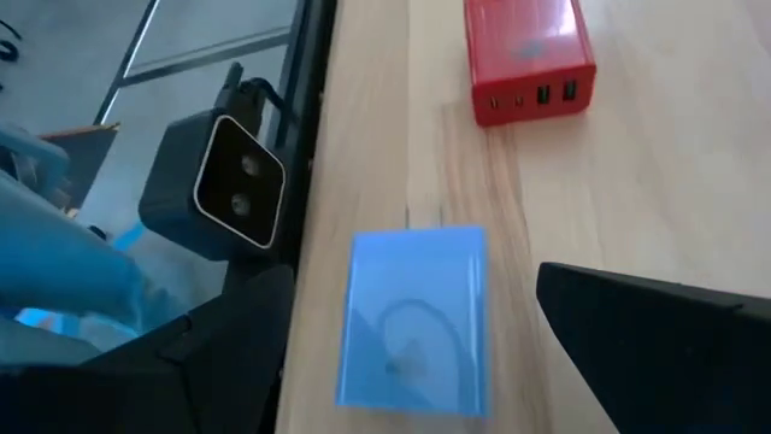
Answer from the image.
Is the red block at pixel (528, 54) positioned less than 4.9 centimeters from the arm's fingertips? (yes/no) No
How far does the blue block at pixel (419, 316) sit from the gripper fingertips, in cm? 1.5
